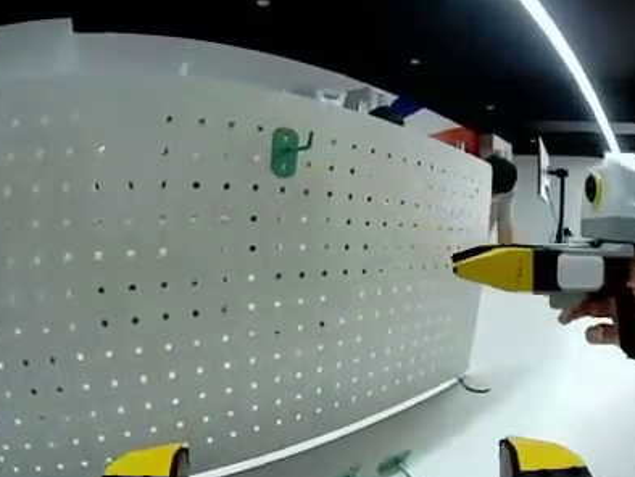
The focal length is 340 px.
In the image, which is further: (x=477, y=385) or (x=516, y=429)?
(x=477, y=385)

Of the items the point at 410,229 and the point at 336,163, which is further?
the point at 410,229

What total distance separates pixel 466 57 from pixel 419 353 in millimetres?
3508

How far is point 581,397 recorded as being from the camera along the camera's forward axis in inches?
16.08

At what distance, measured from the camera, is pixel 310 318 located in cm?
32.9

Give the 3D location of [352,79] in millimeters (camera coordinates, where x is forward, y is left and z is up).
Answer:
(3302, -332, 1680)

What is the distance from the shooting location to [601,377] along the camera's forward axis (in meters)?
0.466

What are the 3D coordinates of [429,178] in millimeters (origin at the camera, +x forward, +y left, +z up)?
(410, -139, 79)

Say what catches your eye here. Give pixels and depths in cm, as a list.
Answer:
- white pegboard [142, 297]: 23.8 cm
- green hook [290, 149]: 30.0 cm

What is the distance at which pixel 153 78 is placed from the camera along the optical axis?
0.743 ft

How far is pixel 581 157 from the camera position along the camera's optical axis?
406.9 cm

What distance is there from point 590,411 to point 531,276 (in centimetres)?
43.0

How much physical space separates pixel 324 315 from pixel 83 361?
0.767 feet

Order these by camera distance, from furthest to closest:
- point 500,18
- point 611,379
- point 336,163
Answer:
1. point 500,18
2. point 611,379
3. point 336,163

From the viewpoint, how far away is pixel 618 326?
0.629 feet

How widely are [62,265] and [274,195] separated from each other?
18.7 centimetres

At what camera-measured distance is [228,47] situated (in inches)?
102.85

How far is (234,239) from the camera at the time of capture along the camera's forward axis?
0.917ft
